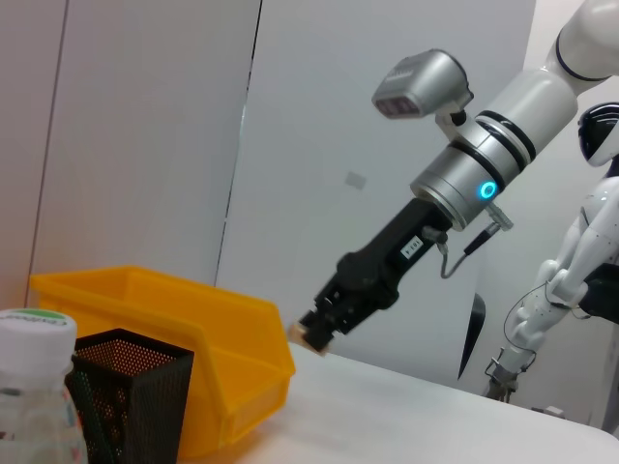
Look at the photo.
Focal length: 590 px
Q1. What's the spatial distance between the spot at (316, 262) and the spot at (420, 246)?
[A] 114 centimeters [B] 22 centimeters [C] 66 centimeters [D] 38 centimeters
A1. [D]

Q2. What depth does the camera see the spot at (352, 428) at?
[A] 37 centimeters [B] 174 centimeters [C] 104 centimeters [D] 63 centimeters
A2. [D]

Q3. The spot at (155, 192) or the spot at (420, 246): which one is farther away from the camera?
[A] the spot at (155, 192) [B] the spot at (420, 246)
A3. [A]

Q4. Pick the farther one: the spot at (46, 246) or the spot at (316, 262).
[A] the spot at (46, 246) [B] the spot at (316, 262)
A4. [B]

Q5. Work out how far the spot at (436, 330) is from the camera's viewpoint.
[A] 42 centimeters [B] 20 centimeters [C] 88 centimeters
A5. [C]

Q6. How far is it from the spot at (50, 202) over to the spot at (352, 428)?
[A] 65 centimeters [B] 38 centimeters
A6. [B]

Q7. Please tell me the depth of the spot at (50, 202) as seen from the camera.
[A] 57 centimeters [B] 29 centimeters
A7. [A]

